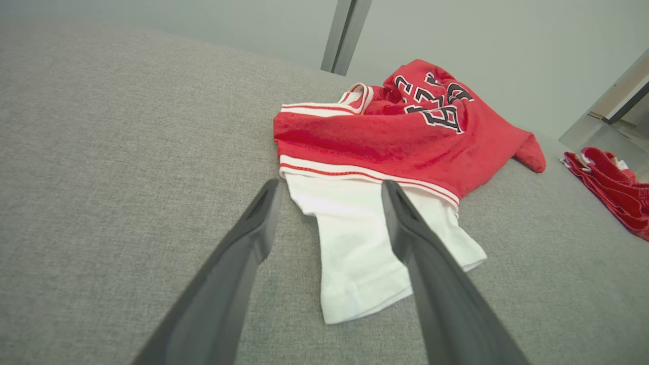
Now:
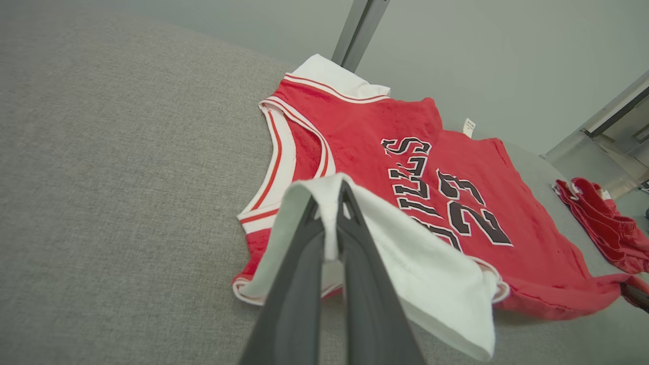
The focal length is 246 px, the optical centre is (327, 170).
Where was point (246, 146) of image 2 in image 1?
[216, 125]
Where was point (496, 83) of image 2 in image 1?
[494, 69]
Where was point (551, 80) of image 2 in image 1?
[552, 60]
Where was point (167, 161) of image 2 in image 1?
[134, 139]
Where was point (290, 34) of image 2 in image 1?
[279, 40]
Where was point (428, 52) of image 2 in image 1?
[418, 44]
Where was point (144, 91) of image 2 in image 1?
[120, 83]
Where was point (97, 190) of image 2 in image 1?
[62, 165]
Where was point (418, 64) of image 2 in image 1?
[410, 57]
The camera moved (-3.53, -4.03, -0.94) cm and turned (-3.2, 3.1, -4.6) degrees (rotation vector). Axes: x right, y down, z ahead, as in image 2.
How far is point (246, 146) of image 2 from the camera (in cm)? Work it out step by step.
Match in image 1: (216, 125)
Lens distortion: small
With the camera's turn undone = (216, 125) rotated by (3.2, -3.1, 4.6) degrees = (203, 100)
Shift in y = 100 - 146 = -46 px
Pixels from centre = 100 - 170 = -70 px
Depth = (focal length * move down - pixels from centre * move ahead) / shift = (246 * (-4.03) - (-70) * (-0.94)) / (-46) = (-991.38 - 65.8) / (-46) = -1057.18 / (-46) = 23.0 cm
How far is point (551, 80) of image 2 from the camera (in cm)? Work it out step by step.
Match in image 1: (552, 60)
Lens distortion: too large to triangulate
Depth ~ 80.1 cm
